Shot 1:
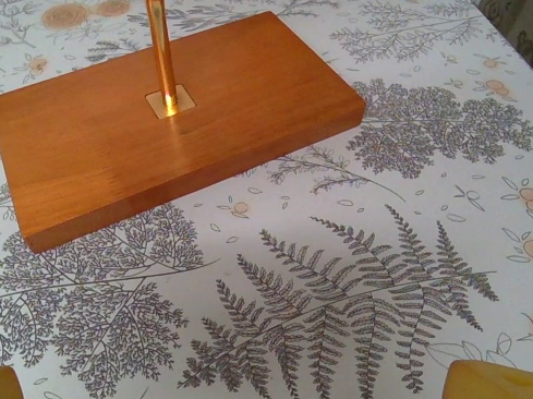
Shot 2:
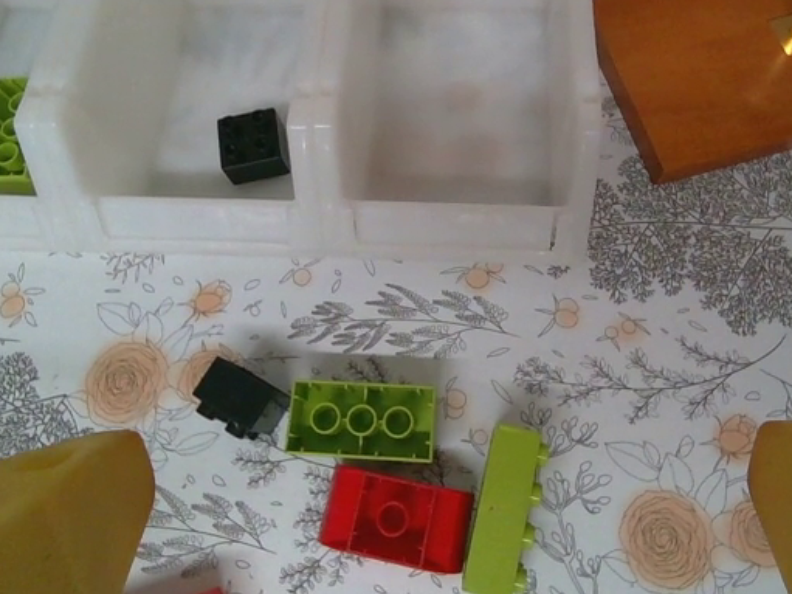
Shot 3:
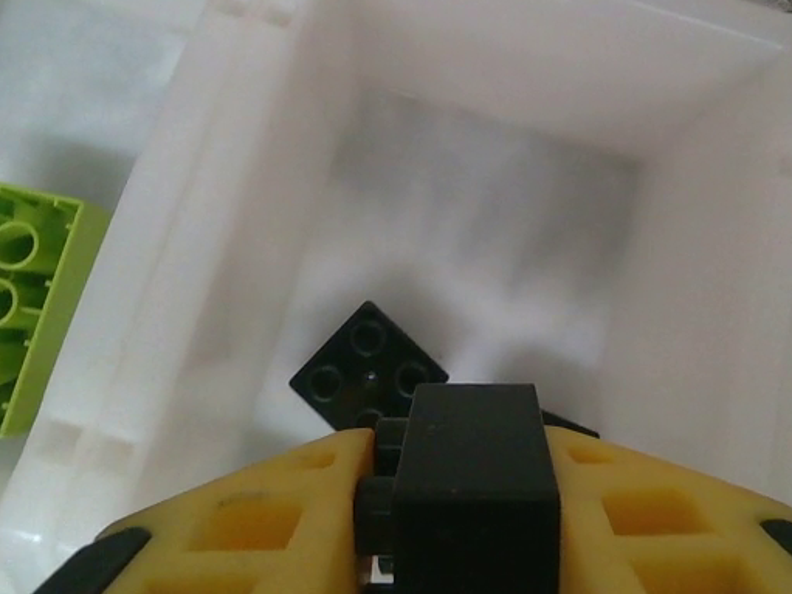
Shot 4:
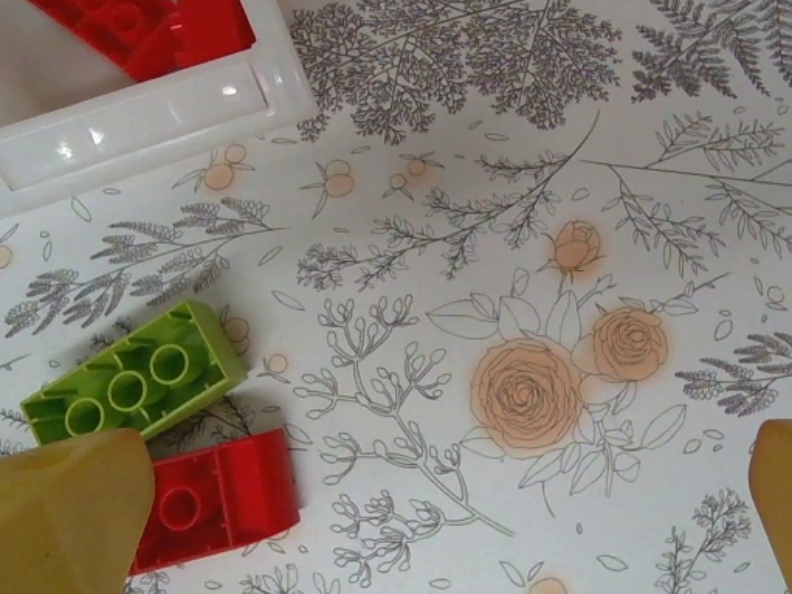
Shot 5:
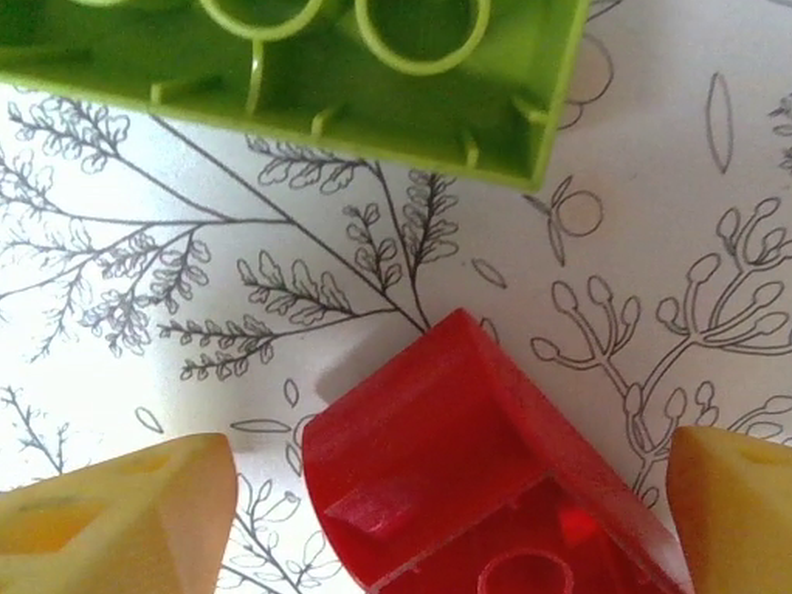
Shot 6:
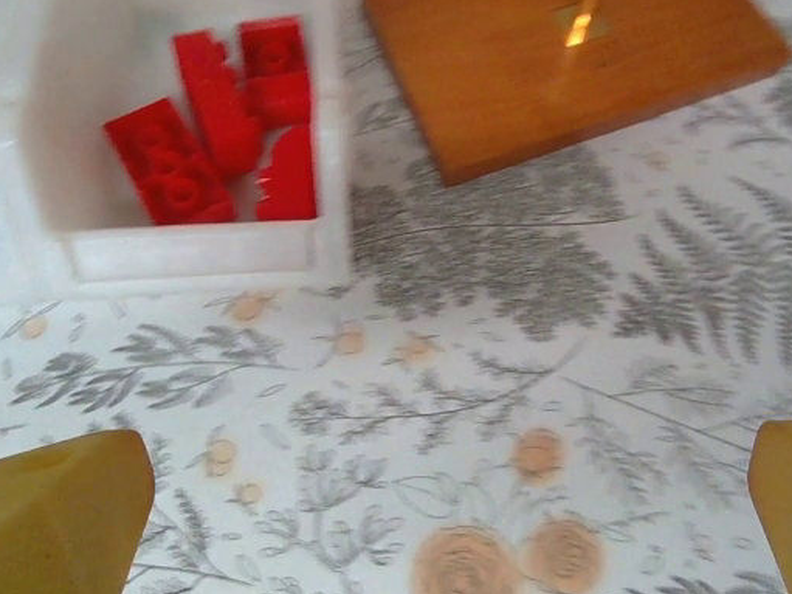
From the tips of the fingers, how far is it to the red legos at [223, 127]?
Estimated at 22.1 centimeters.
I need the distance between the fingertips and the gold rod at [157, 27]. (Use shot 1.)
That's about 19.1 centimeters.
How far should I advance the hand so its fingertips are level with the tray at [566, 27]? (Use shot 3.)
Something like 7.8 centimeters.
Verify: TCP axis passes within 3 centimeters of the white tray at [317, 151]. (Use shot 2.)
No.
